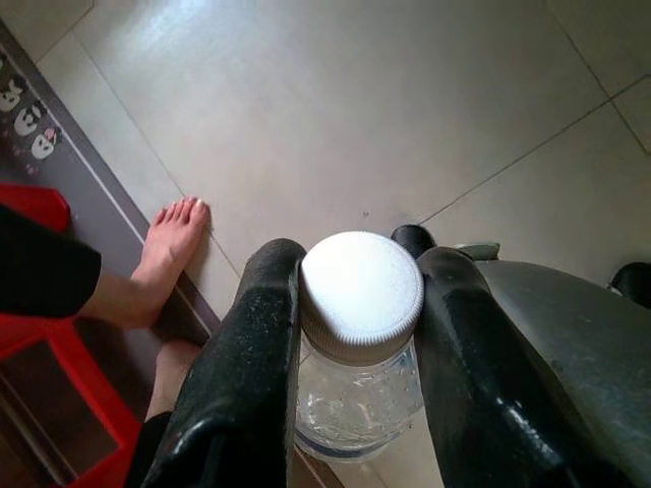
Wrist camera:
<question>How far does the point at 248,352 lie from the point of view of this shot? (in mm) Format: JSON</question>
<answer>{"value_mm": 59}</answer>
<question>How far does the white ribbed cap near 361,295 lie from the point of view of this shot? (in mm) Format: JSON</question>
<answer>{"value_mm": 83}</answer>
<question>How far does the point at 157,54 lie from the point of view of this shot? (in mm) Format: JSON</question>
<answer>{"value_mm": 661}</answer>
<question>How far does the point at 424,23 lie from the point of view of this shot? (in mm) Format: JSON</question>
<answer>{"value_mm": 586}</answer>
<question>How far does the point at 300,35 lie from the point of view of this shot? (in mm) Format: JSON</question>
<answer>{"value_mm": 617}</answer>
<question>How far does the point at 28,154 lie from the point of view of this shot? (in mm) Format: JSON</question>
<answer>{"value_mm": 719}</answer>
